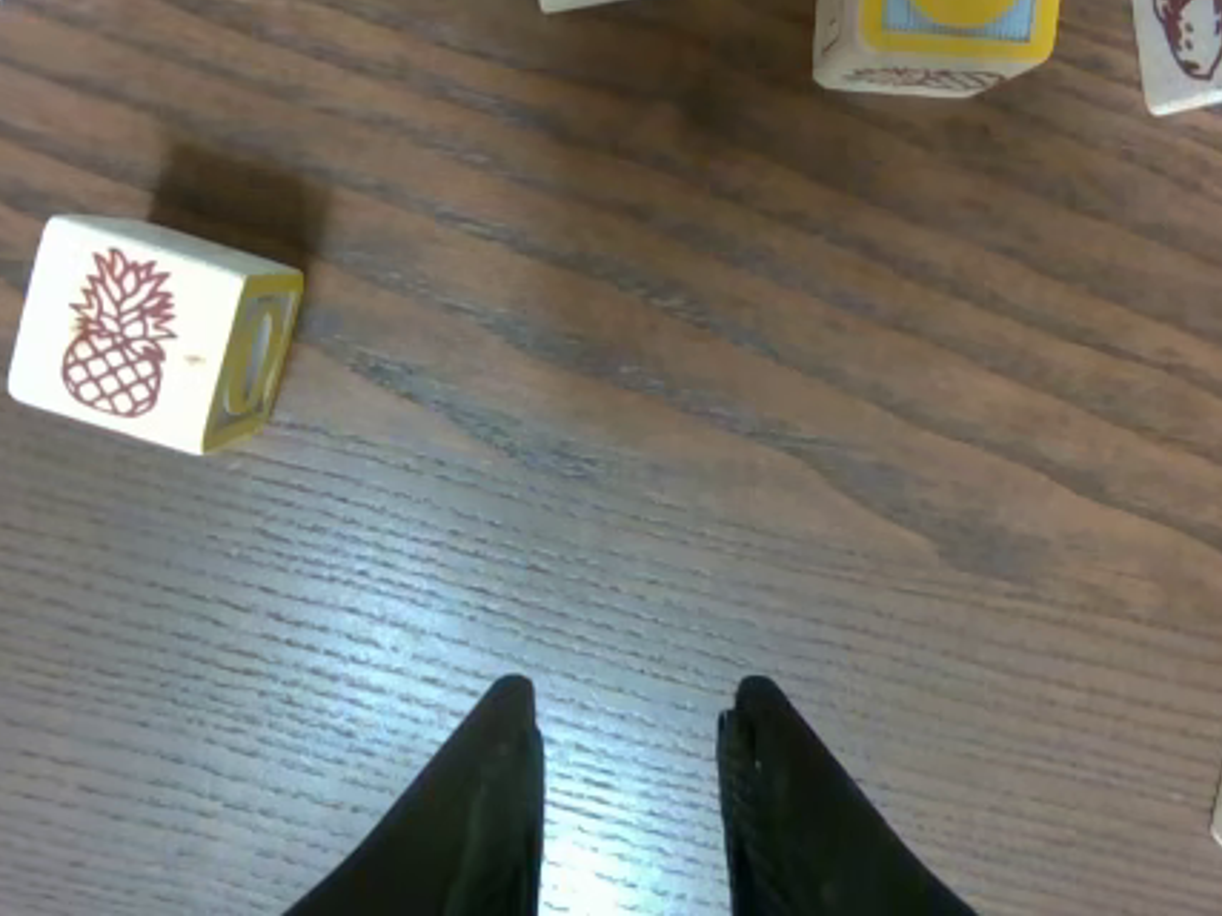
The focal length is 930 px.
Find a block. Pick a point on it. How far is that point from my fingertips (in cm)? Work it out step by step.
Where the fingertips would meet: at (615, 731), depth ≈ 9.5 cm
Block: at (155, 319), depth ≈ 13.7 cm
Ahead = object depth - fingertip depth = 13.7 - 9.5 = 4.2 cm
Right of the fingertips ≈ -6.9 cm
Down from the fingertips ≈ -4.6 cm
Distance = √(ahead² + right² + down²) = √(4.2² + (-6.9)² + (-4.6)²) = 9.3 cm
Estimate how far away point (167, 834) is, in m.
0.18
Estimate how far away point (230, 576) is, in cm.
17.5
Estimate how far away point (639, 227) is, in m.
0.17
